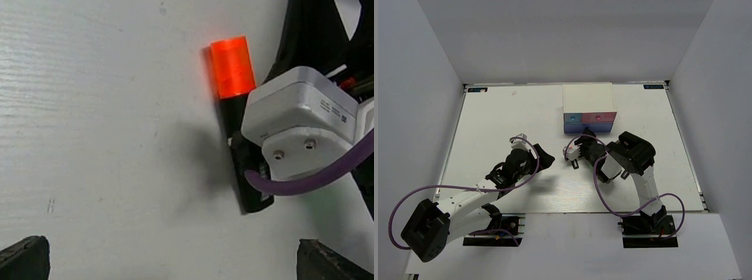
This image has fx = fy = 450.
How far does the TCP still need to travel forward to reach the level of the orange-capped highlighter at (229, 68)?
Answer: The approach-axis offset between the TCP and the orange-capped highlighter at (229, 68) is 14.0 cm.
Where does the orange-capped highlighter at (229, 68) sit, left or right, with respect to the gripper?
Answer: Horizontally, the orange-capped highlighter at (229, 68) is offset from the gripper to the right.
